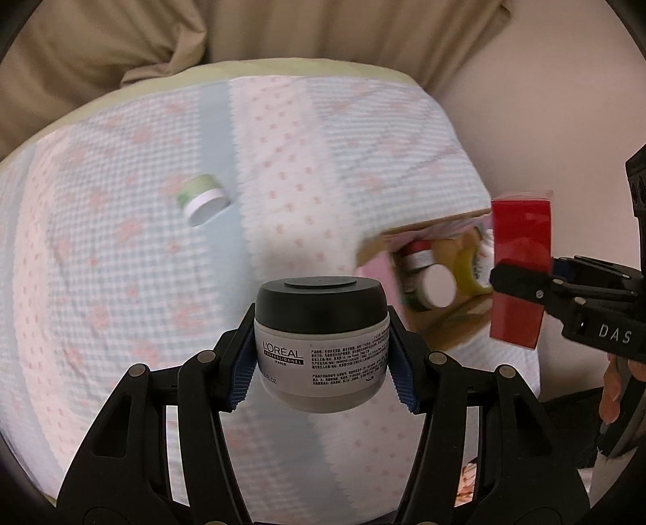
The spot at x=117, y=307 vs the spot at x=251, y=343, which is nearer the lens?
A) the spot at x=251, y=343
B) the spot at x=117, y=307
A
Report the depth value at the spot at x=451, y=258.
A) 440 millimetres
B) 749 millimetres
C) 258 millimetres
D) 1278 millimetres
A
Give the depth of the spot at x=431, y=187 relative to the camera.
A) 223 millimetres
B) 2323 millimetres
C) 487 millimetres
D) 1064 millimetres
C
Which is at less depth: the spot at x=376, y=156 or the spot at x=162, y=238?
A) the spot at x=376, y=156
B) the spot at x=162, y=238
B
